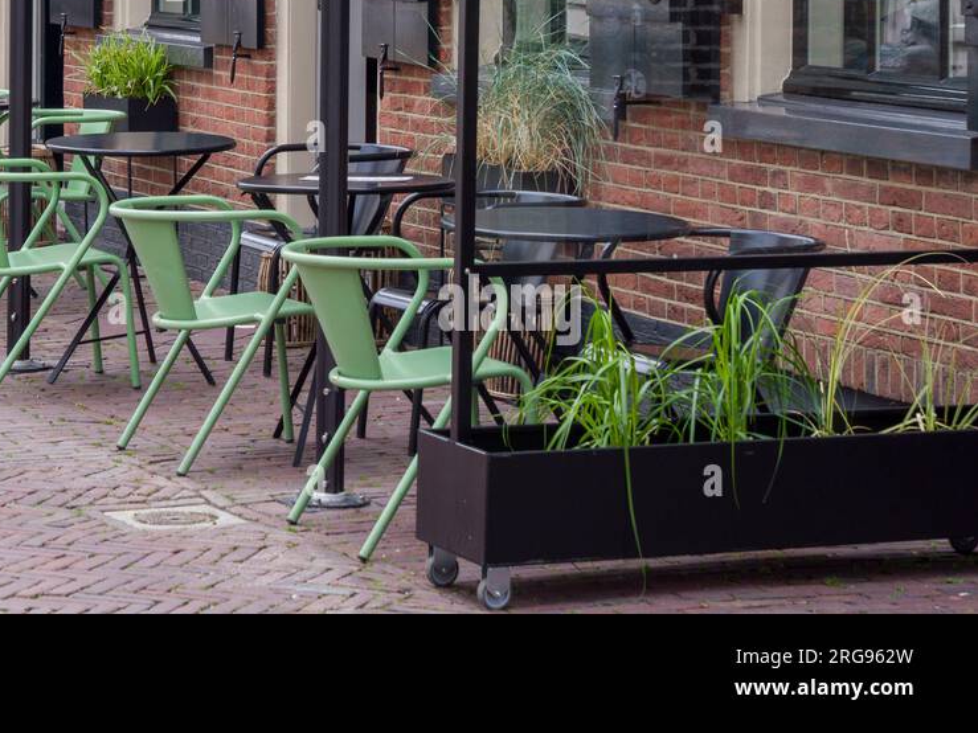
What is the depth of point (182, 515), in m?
6.941
